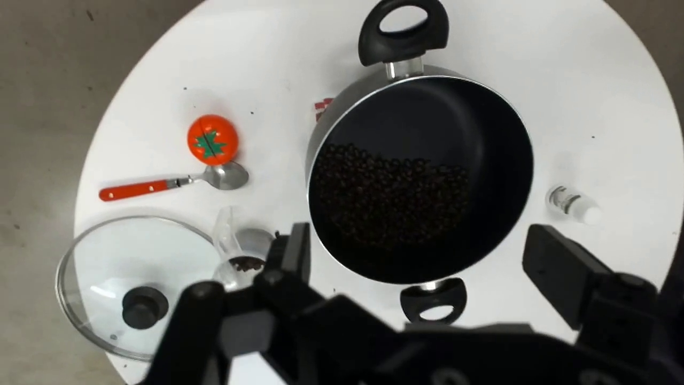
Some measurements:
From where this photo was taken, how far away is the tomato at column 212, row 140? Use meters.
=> Estimated at 0.441 m.
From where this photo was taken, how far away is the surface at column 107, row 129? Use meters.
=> Estimated at 0.473 m.
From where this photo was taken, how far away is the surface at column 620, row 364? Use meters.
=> Estimated at 0.076 m.
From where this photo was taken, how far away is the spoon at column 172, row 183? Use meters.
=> Estimated at 0.499 m.
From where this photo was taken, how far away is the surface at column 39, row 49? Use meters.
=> Estimated at 1.129 m.
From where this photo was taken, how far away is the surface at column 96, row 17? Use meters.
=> Estimated at 1.116 m.
